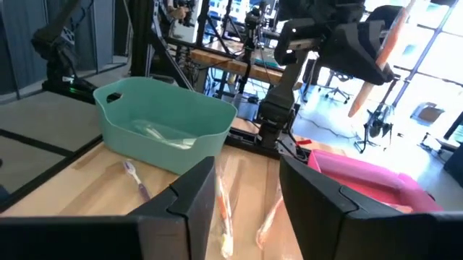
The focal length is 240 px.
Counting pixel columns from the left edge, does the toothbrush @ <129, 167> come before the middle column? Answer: yes
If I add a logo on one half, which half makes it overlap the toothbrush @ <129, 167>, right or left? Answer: left
